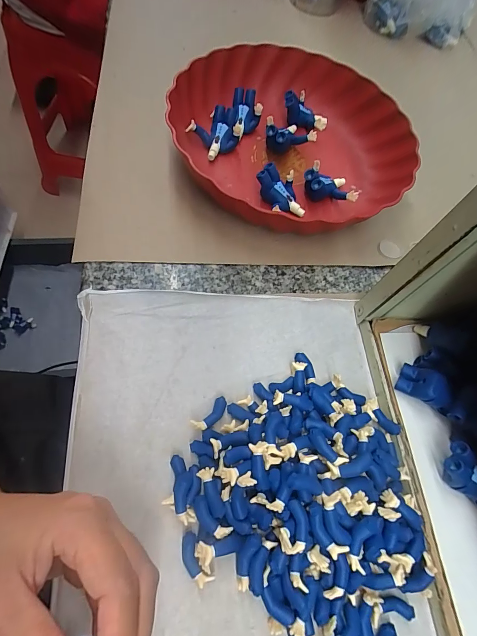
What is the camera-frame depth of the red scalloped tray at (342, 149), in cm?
33.7
